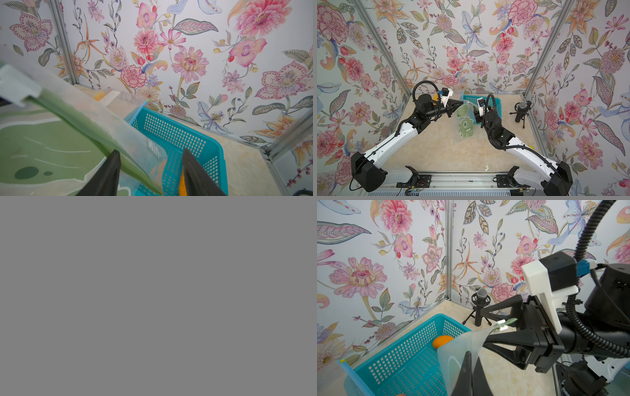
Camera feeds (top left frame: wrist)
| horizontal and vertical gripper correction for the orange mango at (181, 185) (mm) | 82 to the right, then 276 down |
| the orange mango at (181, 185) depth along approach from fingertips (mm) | 113 |
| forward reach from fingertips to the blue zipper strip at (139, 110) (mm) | 316 |
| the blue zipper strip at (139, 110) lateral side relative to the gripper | left |
